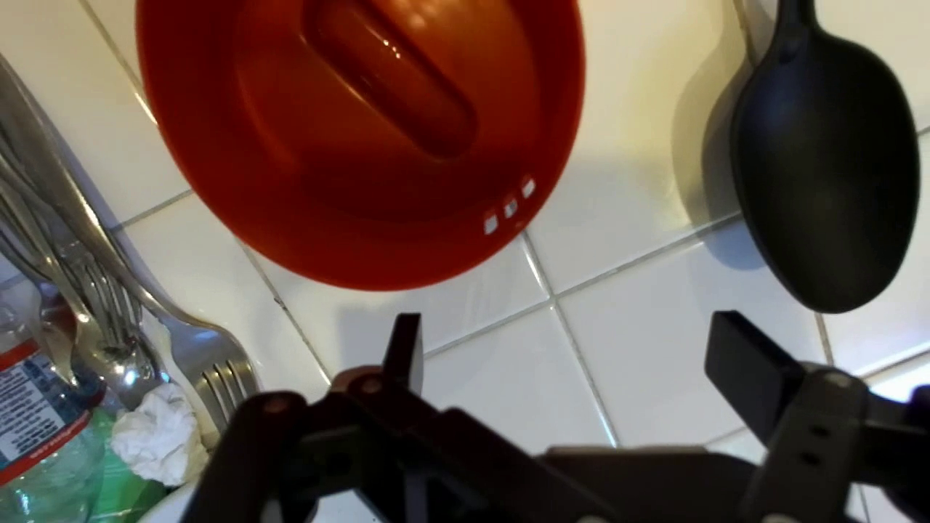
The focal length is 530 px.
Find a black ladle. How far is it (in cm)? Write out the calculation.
Position in the image: (829, 173)
Edge pixels: (825, 31), (825, 313)
Span in pixels = 313 - 31 = 282 px
Physical span ≈ 10.7 cm
Distance = focal length × physical span / span in pixels = 530 × 10.7 / 282 = 20.1 cm
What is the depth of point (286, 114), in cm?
21.0
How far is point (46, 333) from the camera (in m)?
0.220
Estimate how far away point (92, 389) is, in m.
0.228
